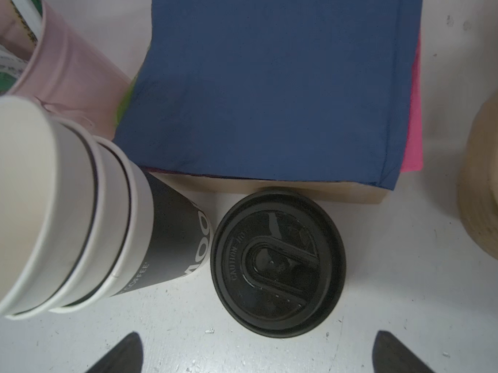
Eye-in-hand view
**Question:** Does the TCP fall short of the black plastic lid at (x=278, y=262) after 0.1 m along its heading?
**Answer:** No

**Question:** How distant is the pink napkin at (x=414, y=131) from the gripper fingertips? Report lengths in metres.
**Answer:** About 0.13 m

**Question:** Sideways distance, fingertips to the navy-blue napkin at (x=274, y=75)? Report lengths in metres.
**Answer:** 0.02 m right

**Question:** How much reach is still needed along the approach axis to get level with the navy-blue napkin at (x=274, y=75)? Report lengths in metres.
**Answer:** About 0.12 m

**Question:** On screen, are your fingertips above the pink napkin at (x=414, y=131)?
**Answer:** No

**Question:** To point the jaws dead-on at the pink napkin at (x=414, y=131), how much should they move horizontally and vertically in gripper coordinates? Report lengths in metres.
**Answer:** 0.09 m right; 0.06 m up

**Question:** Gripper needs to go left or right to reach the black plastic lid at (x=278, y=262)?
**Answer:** Right

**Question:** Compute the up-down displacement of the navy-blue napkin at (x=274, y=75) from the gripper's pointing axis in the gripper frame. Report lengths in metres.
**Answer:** 0.09 m up

